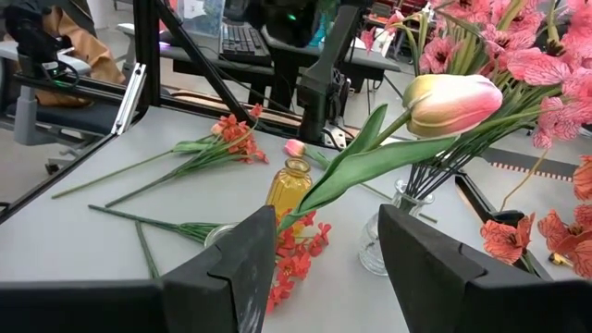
Question: Is the pale pink tulip beyond where the jaws end up after a 67mm advance along their pointing direction? Yes or no?
Answer: No

Question: Does the end effector need a leftward or rightward shift to align with the pale pink tulip?
Answer: To grasp the pale pink tulip, the jaws have to slide right.

